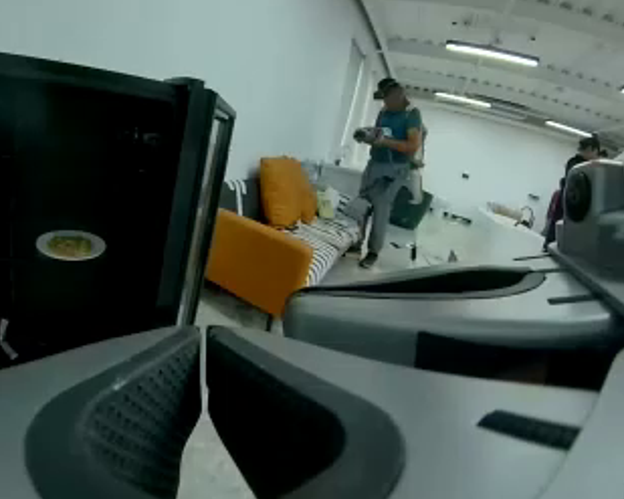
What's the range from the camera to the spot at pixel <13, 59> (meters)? Close to 0.239 meters.
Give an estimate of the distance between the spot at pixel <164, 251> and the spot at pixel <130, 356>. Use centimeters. 50.0 centimeters
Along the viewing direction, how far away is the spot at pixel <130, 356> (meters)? I'd say 0.078 meters.
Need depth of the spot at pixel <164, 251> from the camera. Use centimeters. 52.7 centimeters.
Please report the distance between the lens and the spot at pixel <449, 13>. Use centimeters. Estimated at 329.8 centimeters.
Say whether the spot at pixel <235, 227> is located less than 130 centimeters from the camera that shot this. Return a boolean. false
